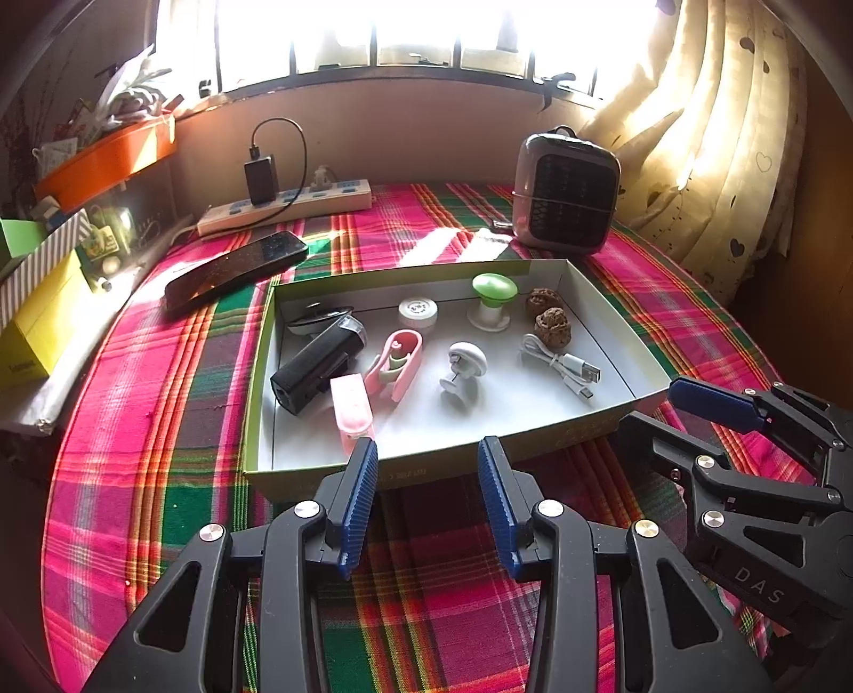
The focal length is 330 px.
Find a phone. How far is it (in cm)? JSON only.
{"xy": [280, 251], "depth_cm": 30.2}
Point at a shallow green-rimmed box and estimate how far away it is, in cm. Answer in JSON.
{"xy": [427, 436], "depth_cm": 17.8}
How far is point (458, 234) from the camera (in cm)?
35.3
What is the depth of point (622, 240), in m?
0.414
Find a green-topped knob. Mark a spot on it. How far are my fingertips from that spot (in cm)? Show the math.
Where the fingertips would meet: pixel (426, 447), depth ≈ 13.1 cm
Green-topped knob: pixel (496, 289), depth ≈ 22.4 cm
Forward = object depth - fingertip depth = 22.4 - 13.1 = 9.3 cm
Right of the fingertips ≈ 4.9 cm
Down from the fingertips ≈ -8.6 cm
Distance = sqrt(forward^2 + right^2 + down^2) = sqrt(9.3^2 + 4.9^2 + (-8.6)^2) = 13.6 cm
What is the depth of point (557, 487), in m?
0.160
